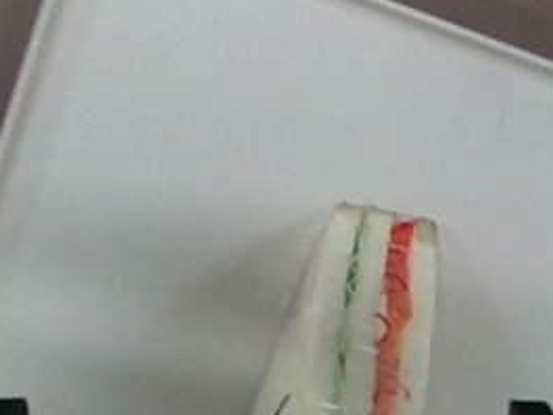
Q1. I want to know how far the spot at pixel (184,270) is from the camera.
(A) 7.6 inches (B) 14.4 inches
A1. (B) 14.4 inches

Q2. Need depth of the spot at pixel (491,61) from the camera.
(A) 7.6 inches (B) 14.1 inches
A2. (B) 14.1 inches

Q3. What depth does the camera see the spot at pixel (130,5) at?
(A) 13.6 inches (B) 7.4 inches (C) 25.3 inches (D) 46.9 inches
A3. (A) 13.6 inches

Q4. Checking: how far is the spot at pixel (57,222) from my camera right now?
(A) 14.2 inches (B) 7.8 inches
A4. (A) 14.2 inches

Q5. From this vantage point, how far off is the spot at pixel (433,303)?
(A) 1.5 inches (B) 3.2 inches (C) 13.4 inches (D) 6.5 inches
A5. (C) 13.4 inches

